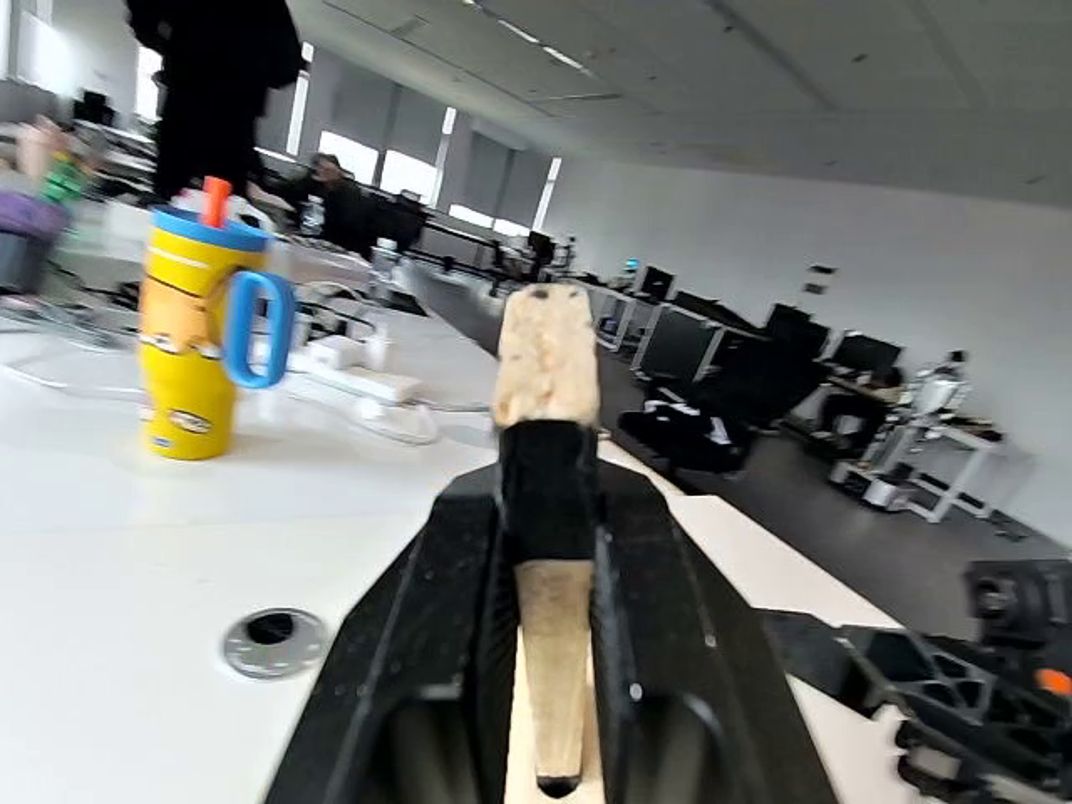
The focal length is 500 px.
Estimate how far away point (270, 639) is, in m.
0.31
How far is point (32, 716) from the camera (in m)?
0.23
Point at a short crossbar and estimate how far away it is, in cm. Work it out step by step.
Pixel: (546, 360)
Opposite edges: (506, 538), (593, 538)
Apparent span = 593 - 506 = 87 px
Real span ≈ 1.2 cm
Distance from the camera = focal length * real span / apparent span = 500 * 1.2 / 87 = 6.9 cm
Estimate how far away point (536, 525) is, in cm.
6.9
